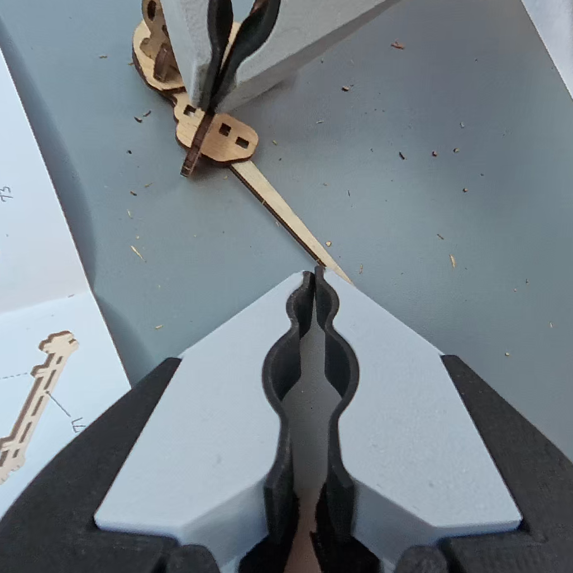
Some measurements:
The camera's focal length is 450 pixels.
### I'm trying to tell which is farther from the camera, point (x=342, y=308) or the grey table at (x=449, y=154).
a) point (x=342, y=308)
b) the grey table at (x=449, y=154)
b

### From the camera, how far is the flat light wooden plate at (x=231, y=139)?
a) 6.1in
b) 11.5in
a

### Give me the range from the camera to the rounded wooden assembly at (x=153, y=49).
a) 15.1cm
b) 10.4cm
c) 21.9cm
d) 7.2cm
a

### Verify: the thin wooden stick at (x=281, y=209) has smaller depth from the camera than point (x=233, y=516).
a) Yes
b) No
b

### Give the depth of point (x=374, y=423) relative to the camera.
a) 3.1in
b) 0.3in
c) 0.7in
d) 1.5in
a

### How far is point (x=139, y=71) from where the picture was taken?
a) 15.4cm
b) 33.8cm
a

